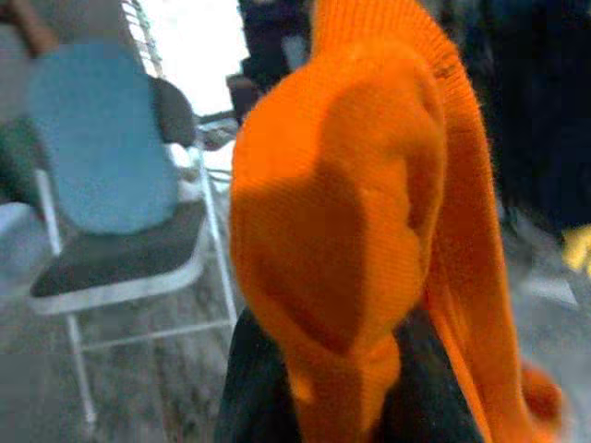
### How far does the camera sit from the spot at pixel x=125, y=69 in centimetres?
84.4 cm

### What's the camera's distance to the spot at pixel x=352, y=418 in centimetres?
5.8 cm

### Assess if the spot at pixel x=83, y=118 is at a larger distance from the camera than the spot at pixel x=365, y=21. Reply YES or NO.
YES

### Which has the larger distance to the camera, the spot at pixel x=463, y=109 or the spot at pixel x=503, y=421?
The spot at pixel x=503, y=421

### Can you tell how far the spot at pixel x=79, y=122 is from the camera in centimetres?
84.6 cm

